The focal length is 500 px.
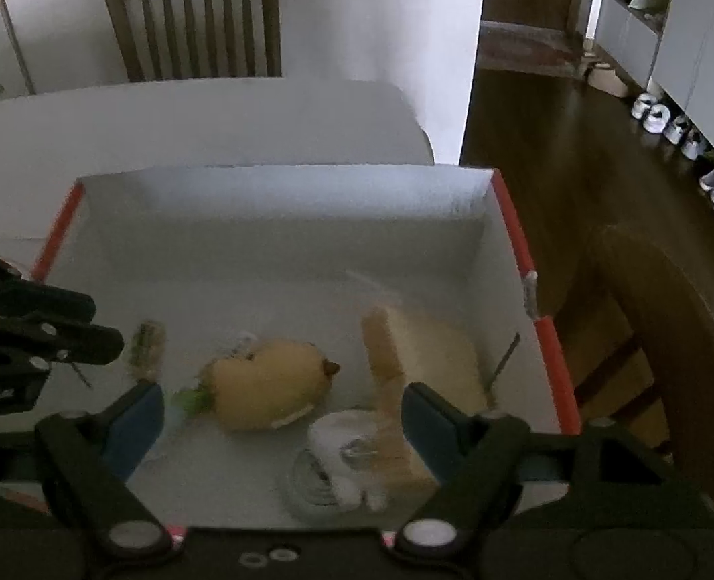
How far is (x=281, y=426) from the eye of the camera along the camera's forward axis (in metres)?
0.30

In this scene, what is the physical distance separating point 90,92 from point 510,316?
606 mm

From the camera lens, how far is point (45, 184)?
45.3cm

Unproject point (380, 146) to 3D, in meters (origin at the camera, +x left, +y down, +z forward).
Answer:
(-0.027, -0.147, 0.498)

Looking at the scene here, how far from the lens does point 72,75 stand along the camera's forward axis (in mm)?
1171

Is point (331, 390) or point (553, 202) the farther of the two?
point (553, 202)

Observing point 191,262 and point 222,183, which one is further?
point 191,262

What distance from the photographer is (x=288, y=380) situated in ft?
0.92

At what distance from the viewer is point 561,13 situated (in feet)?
8.32

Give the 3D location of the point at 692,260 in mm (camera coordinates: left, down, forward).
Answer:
(-1227, -92, 1507)

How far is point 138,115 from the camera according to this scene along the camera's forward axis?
53.2 cm

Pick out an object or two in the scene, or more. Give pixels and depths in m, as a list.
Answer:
- box (517, 246): 0.267 m
- yellow plush toy (269, 383): 0.275 m
- tan sponge block (430, 353): 0.278 m

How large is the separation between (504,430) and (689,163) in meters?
2.43

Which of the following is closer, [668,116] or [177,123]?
[177,123]

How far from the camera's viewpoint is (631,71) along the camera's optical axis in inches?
85.25

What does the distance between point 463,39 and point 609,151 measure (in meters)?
1.05

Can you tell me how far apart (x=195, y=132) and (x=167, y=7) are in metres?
0.82

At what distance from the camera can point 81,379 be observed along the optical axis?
0.29 m
